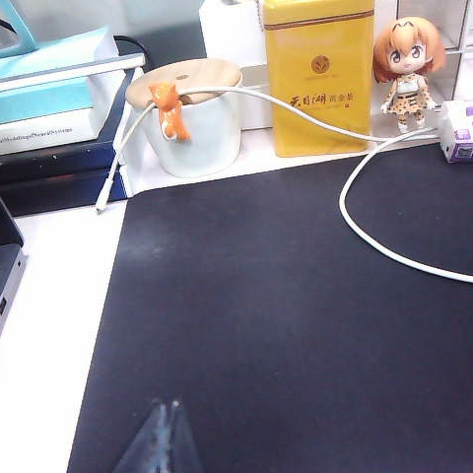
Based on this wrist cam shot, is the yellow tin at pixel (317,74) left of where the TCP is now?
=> no
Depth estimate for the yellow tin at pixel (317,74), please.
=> 367 millimetres
